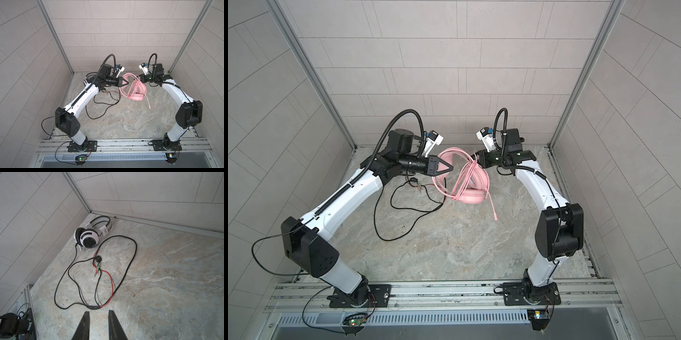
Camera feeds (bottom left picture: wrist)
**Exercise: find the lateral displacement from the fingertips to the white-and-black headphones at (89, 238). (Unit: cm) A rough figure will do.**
Left by 4 cm

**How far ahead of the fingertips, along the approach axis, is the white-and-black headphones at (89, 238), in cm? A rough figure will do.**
Approx. 41 cm

